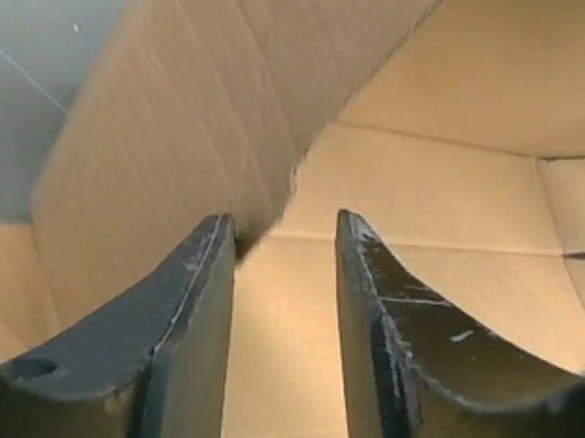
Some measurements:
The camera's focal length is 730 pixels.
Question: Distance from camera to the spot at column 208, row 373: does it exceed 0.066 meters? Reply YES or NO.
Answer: YES

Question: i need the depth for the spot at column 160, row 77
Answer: It's about 16.7 centimeters away.

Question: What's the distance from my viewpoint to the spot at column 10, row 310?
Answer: 21.8 centimeters.

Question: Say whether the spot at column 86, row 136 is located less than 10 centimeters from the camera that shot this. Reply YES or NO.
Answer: NO

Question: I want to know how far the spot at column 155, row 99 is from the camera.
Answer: Roughly 17.0 centimeters.

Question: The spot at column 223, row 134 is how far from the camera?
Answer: It's about 15.3 centimeters away.

